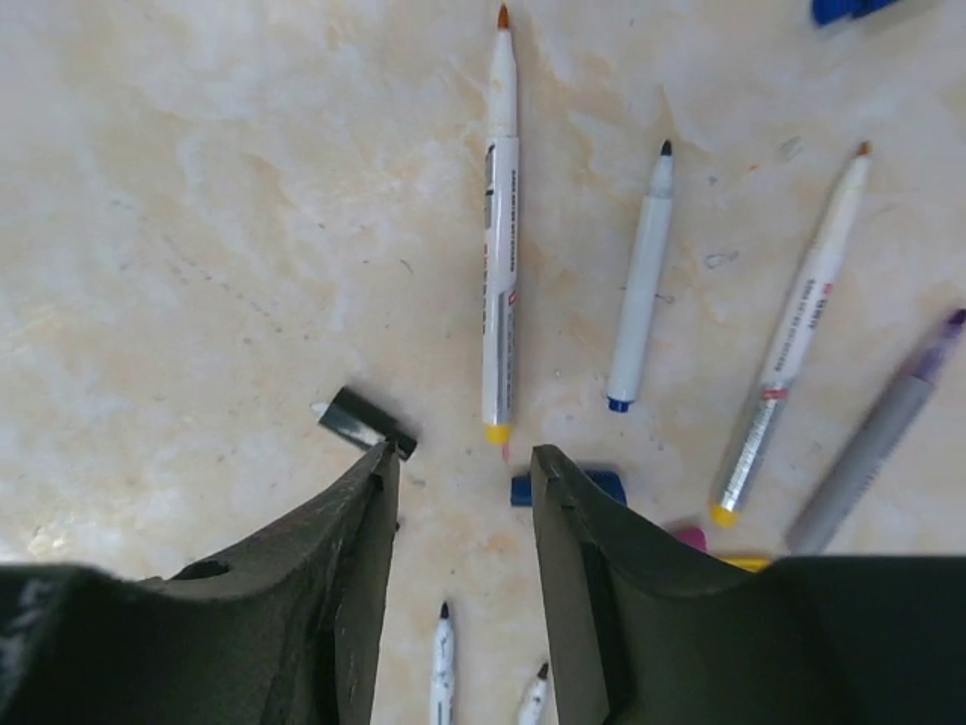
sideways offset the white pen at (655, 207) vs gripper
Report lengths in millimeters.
right: 57
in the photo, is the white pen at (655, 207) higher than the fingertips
yes
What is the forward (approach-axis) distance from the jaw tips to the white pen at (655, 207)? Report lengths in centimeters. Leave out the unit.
7
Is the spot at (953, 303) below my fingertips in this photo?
no
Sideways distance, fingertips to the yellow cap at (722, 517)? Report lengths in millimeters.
right: 90
